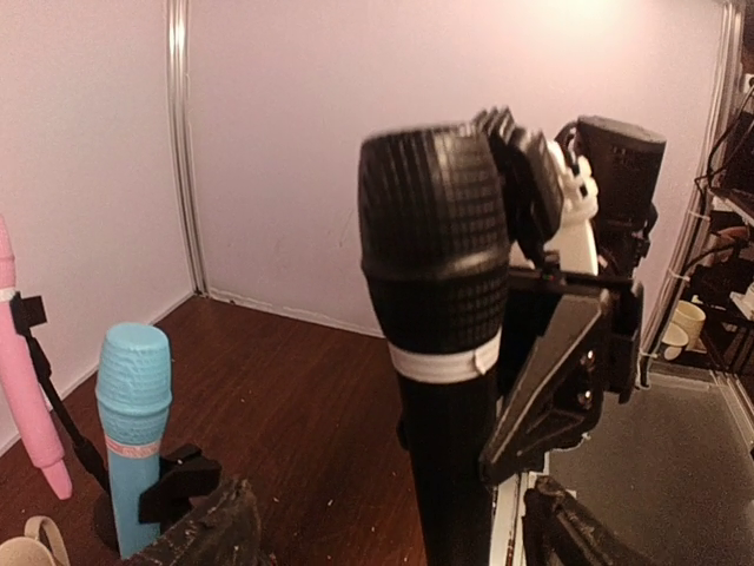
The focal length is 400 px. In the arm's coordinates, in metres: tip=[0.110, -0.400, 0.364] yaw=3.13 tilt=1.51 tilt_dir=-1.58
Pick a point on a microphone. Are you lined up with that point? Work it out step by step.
Microphone: at (134, 395)
Spot straight below the gripper: below the picture
Offset right in the picture ≈ -0.131 m
Offset up in the picture ≈ 0.068 m
Picture right, in the arm's axes = (cos(yaw), sin(yaw)) = (cos(3.13), sin(3.13)) = (-1.000, 0.012)
Picture up, in the arm's axes = (-sin(yaw), cos(yaw)) = (-0.012, -1.000)
Move = offset right · picture right + offset up · picture up = -0.131 · (-1.000, 0.012) + 0.068 · (-0.012, -1.000) = (0.130, -0.070) m
Target = tip + move = (0.110, -0.400) + (0.130, -0.070) = (0.240, -0.470) m
Distance to move = √(0.130² + (-0.070)²) = 0.148 m
Lined up (within 0.02 m)? 0.148 ≥ 0.02, so no
